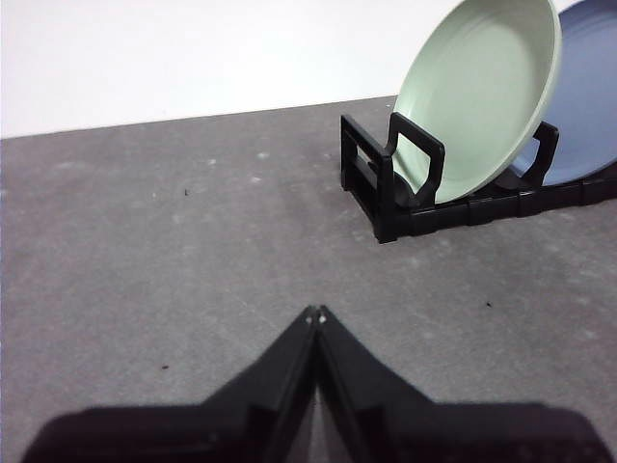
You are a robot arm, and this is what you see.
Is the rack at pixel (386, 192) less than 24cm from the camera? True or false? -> False.
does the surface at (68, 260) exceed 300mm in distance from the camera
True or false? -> True.
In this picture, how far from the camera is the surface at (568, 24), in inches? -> 17.2in.
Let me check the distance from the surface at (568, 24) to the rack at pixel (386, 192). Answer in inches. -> 10.8in.
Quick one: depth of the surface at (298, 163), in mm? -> 527mm.
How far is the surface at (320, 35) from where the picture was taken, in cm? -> 69.2cm.
